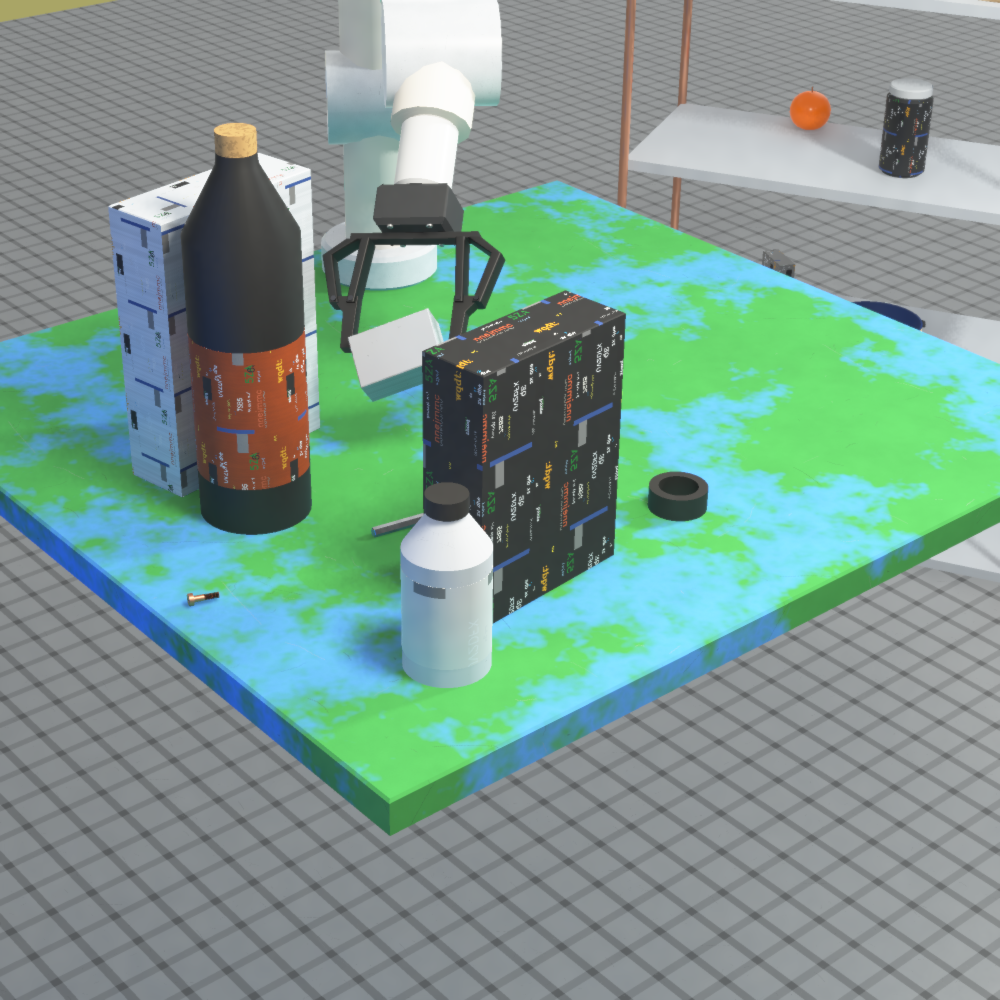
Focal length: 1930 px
What distance separates the spot at pixel <299, 322> from the box located at <531, 438>?
[a] 22cm
[b] 32cm
a
Compute the depth of the box located at <531, 438> in camera coordinates.
[a] 79cm
[b] 227cm
[c] 134cm
[d] 47cm
c
Out of the spot at pixel <419, 552> and the spot at pixel <135, 895>, which is closer in?
[a] the spot at pixel <419, 552>
[b] the spot at pixel <135, 895>
a
In terms of distance to the camera, which is greater: the spot at pixel <395, 67> or the spot at pixel <345, 161>?
[a] the spot at pixel <345, 161>
[b] the spot at pixel <395, 67>
a
Is the bottle located at <247, 345> less than 70cm out from the lens?
[a] No
[b] Yes
a
Please tell me whether the spot at pixel <299, 322> or the spot at pixel <630, 207> is farther from the camera.
[a] the spot at pixel <630, 207>
[b] the spot at pixel <299, 322>
a
How far are the block located at <394, 354> and the spot at pixel <630, 207> from each other?
[a] 154cm
[b] 325cm
[c] 686cm
b
